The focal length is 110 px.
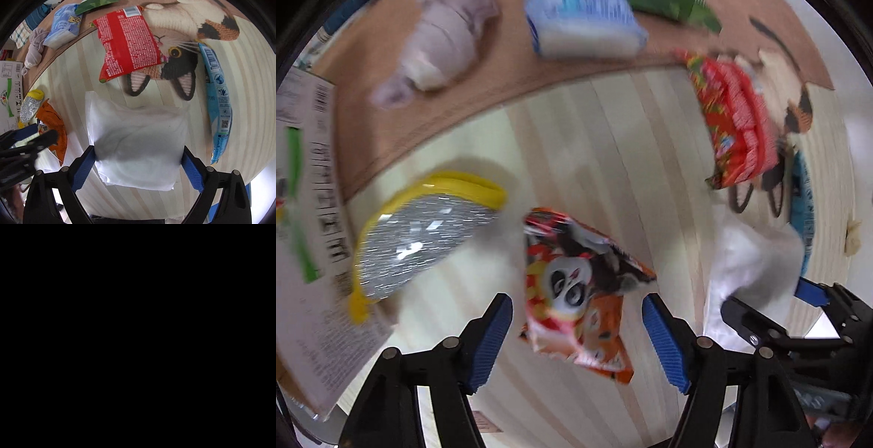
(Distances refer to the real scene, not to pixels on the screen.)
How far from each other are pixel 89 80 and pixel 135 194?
206 millimetres

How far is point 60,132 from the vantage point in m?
0.135

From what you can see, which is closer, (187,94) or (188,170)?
(188,170)

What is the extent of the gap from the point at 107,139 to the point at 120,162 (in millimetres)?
26

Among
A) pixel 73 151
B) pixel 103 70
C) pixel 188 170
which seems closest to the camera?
pixel 188 170

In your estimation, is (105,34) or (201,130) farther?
(201,130)

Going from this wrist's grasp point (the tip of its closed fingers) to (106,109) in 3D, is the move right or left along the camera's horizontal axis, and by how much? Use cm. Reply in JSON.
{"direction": "left", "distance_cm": 3.4}

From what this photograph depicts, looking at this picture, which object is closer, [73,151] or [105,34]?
[105,34]

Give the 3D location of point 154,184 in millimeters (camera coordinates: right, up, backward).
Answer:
(20, -77, -102)

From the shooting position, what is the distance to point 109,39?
0.295 feet

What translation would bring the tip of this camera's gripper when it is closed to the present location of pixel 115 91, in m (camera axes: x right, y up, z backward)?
(-0.028, 0.068, 0.000)

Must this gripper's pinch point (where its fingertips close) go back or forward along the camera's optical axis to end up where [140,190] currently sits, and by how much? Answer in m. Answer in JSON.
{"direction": "forward", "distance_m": 0.027}

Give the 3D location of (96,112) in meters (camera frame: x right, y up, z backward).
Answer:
(-0.045, 0.005, -0.111)

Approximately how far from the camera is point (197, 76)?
4.37 inches

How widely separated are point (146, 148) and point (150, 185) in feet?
0.163

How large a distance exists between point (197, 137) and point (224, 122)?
0.143ft

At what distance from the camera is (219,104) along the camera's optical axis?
0.093 metres

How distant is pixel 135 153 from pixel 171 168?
0.137ft

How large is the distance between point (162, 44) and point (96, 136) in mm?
135

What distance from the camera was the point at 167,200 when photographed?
155mm

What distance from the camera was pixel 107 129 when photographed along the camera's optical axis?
0.105 meters

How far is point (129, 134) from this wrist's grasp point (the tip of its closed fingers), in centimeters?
3.6

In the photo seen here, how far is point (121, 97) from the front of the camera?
0.130 m

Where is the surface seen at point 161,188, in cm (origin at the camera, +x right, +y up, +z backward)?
(3.0, -8.5, -10.3)

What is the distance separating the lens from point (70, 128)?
0.150 metres

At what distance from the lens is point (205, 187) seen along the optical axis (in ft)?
0.149

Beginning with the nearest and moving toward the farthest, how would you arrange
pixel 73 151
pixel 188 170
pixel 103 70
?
pixel 188 170 → pixel 103 70 → pixel 73 151
